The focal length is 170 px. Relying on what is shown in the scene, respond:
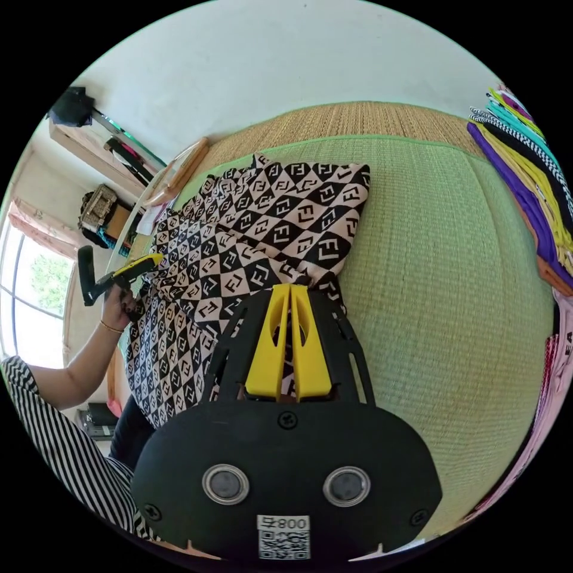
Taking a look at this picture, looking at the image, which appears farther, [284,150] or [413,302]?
[284,150]

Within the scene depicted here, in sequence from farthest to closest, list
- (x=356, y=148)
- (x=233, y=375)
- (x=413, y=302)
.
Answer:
(x=356, y=148) > (x=413, y=302) > (x=233, y=375)

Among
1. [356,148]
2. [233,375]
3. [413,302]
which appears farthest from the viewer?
[356,148]

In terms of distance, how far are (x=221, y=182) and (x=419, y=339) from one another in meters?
0.491

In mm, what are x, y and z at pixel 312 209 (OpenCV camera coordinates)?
(35, -121, 239)

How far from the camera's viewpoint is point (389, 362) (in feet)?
0.518

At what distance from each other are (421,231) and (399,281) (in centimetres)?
8.1

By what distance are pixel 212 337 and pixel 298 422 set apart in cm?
23.4

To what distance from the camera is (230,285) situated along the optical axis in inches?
10.08

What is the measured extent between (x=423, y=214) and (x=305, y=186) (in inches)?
7.87

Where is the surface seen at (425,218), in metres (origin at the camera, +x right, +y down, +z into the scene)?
(0.189, -0.098, 0.177)

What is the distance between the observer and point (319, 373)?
0.214ft

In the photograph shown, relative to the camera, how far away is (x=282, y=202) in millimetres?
262

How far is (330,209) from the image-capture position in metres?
0.223

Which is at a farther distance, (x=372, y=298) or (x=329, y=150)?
(x=329, y=150)

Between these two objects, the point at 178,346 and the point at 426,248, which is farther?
the point at 178,346

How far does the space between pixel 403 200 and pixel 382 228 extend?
0.065 metres

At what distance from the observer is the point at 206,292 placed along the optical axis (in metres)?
0.273

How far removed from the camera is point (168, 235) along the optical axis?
40.3cm

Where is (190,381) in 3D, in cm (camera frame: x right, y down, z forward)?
(-17.7, 16.4, 24.4)

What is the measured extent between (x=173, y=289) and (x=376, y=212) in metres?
0.405

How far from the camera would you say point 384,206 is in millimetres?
207

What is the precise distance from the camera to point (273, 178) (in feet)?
0.996
